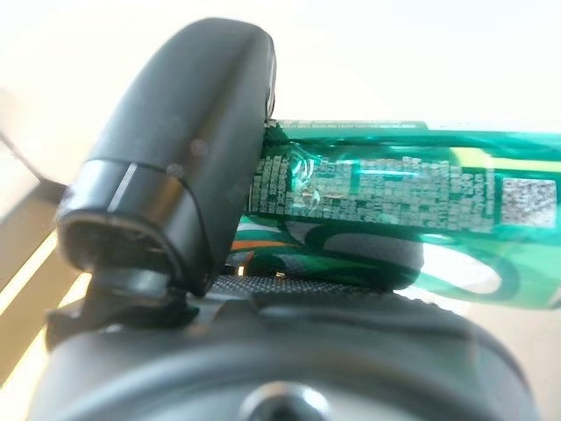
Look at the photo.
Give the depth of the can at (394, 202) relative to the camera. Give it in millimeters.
Approx. 70 mm.
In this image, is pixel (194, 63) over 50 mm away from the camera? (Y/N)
Y.
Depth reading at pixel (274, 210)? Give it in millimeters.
Approx. 75 mm.
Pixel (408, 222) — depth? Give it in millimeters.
Approx. 69 mm.
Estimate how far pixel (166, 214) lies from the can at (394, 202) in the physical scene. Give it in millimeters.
Approx. 57 mm.
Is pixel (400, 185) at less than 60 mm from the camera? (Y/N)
N.
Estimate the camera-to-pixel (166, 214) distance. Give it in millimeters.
Approx. 48 mm.
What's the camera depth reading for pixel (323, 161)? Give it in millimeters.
Approx. 75 mm.
